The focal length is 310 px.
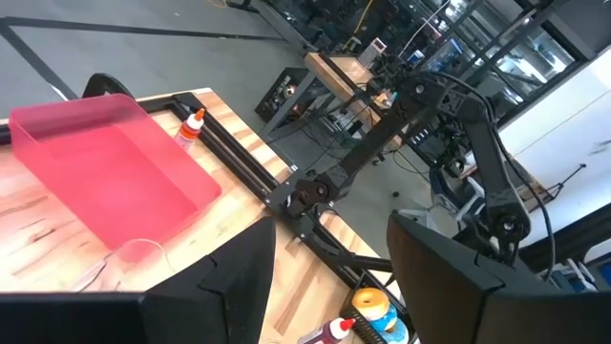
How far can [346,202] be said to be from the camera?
2632mm

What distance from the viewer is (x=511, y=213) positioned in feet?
1.542

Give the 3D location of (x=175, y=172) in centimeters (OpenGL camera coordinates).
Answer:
(-24.4, 0.5, -57.0)

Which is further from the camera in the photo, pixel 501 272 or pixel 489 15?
pixel 489 15

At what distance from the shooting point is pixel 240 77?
311.2 centimetres

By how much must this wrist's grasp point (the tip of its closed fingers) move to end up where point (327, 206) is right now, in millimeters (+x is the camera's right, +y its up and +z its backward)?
(46, -68, -742)

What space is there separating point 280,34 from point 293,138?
3029mm

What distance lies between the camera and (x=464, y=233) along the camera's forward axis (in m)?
0.521

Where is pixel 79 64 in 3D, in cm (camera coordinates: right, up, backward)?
(-138.4, 67.3, -185.9)

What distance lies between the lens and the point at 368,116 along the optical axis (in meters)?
1.799

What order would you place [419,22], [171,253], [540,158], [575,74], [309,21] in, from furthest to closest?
[309,21], [419,22], [540,158], [575,74], [171,253]

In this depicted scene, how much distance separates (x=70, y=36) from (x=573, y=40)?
172.29 inches

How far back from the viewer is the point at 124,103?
553 mm

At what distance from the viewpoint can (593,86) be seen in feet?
10.336

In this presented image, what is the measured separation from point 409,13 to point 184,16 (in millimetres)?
2639

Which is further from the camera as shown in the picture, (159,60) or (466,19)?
(466,19)

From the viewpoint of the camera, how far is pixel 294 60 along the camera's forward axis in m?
4.658

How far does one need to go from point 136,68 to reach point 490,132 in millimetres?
2382

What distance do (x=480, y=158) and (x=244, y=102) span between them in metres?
2.578

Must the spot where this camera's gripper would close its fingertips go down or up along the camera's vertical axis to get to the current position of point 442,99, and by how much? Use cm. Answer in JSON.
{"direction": "up", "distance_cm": 13.9}

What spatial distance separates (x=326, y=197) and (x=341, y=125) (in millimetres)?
2480

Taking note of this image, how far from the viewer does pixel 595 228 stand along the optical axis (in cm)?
48.6

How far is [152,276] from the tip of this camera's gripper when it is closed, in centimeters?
42.6

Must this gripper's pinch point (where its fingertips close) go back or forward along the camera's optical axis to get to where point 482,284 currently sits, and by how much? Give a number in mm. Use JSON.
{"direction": "back", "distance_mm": 49}

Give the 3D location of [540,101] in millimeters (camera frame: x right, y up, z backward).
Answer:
(2551, 803, -3343)

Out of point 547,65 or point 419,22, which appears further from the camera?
point 419,22

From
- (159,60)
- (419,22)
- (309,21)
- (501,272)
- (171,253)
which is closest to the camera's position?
(501,272)
